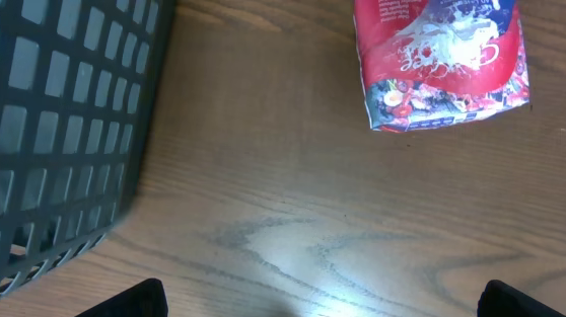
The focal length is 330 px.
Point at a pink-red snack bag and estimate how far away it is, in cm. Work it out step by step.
Location: (442, 47)
Endpoints: (361, 67), (523, 50)
Size in the image = √((523 - 361)² + (67 - 50)²) = 163 px
Physical size ≈ 13.3 cm
Distance from the camera = focal length × physical size / size in the image = 330 × 13.3 / 163 = 26.9 cm
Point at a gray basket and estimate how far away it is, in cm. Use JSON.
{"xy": [79, 47], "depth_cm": 21.0}
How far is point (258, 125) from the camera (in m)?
0.337
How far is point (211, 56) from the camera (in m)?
0.335
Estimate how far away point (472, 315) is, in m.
0.336
